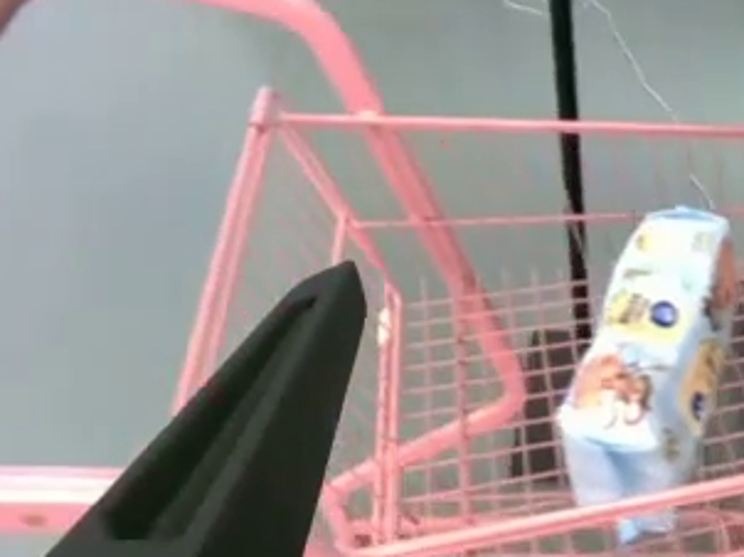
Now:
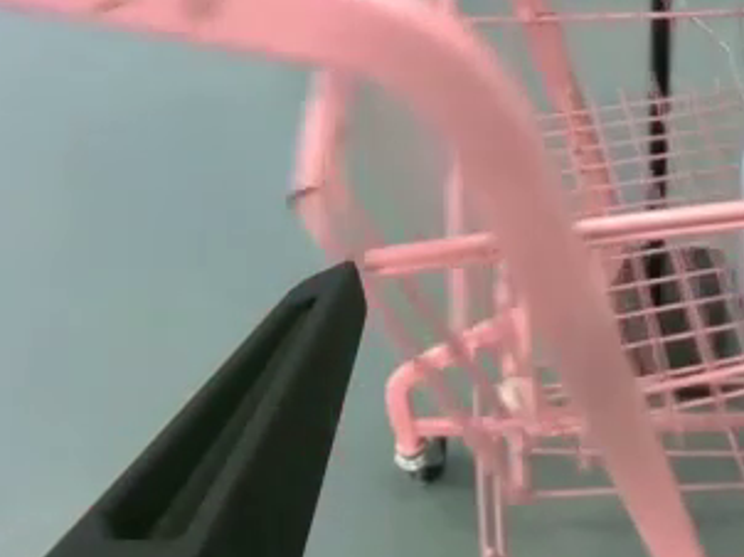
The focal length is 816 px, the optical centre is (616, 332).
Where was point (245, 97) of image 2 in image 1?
[218, 175]
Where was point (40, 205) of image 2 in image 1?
[24, 289]
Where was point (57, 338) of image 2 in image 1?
[37, 424]
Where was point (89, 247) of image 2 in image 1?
[69, 332]
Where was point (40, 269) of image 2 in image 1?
[23, 354]
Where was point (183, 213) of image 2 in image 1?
[157, 296]
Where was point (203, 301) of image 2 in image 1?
[173, 386]
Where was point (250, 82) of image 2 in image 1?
[223, 160]
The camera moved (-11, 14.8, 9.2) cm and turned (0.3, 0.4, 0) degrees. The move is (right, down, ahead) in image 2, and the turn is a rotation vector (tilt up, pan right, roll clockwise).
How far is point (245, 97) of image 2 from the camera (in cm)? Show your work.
Match in image 1: (218, 175)
Lens distortion: small
With the camera's turn undone = (218, 175) rotated by (-0.3, -0.4, 0) degrees = (211, 179)
Parallax in y = 179 - 97 = 82 px
Pixels from centre = 179 - 332 = -153 px
Depth = (focal length × move down - pixels from centre × move ahead) / parallax = (816 × 14.8 - (-153) × 9.2) / 82 = (12076.8 - (-1407.6)) / 82 = 13484.4 / 82 = 164.4 cm
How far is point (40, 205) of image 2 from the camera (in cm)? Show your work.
Match in image 1: (24, 289)
Lens distortion: small
With the camera's turn undone = (24, 289) rotated by (-0.3, -0.4, 0) degrees = (15, 293)
Parallax in y = 293 - 205 = 88 px
Pixels from centre = 293 - 332 = -39 px
Depth = (focal length × move down - pixels from centre × move ahead) / parallax = (816 × 14.8 - (-39) × 9.2) / 88 = (12076.8 - (-358.8)) / 88 = 12435.6 / 88 = 141.3 cm
